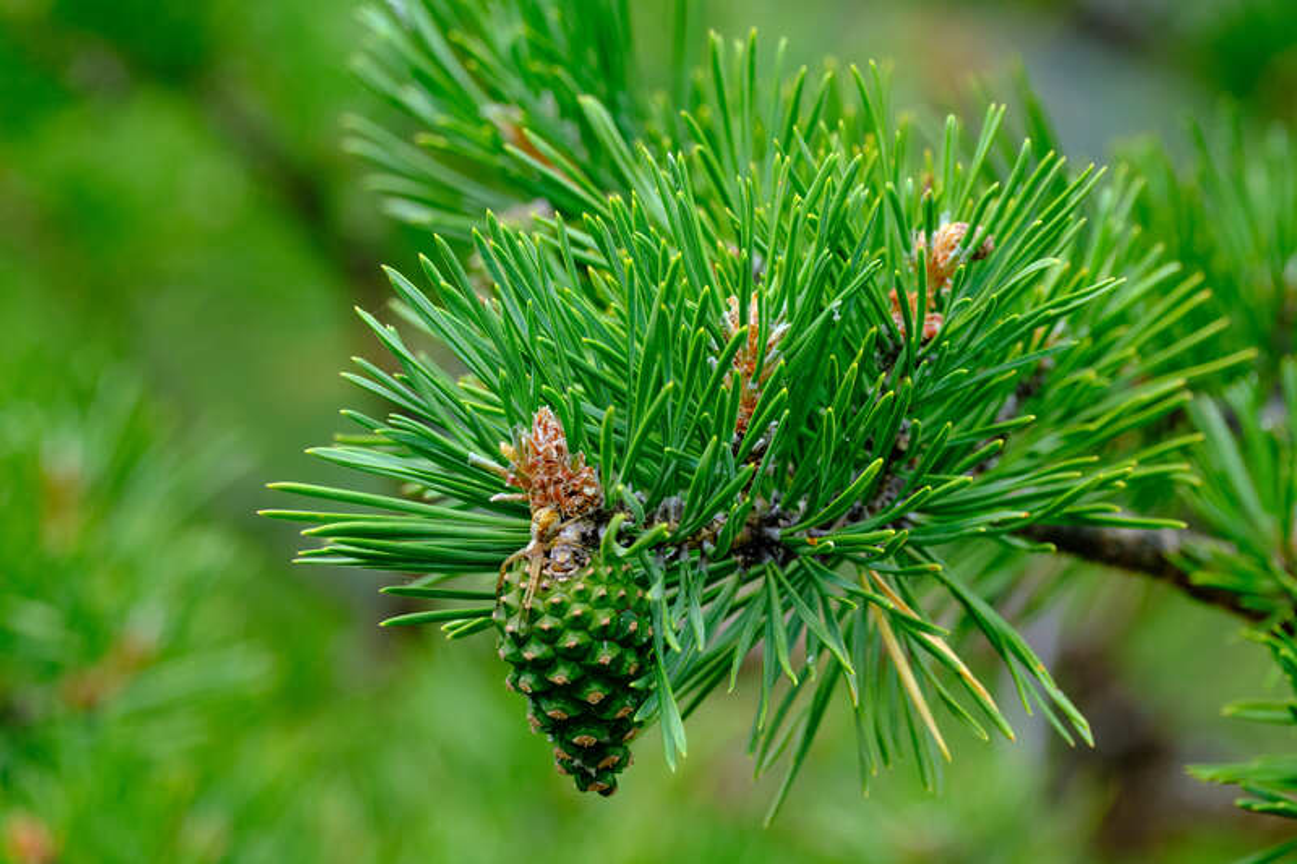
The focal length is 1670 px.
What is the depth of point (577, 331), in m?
0.289
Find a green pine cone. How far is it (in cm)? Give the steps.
Location: (579, 665)
Opposite edges: (563, 576), (603, 795)
Apparent size = sqrt((603 - 563)**2 + (795 - 576)**2) = 223 px
Actual size ~ 3.8 cm
Depth = focal length * actual size / apparent size = 1670 * 3.8 / 223 = 28.5 cm
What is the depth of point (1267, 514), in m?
0.361
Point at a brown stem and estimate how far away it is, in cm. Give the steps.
Location: (1143, 558)
Opposite edges: (1023, 529), (1270, 616)
Apparent size = sqrt((1270 - 1023)**2 + (616 - 529)**2) = 262 px
Actual size ~ 5.4 cm
Depth = focal length * actual size / apparent size = 1670 * 5.4 / 262 = 34.4 cm
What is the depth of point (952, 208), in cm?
32.0
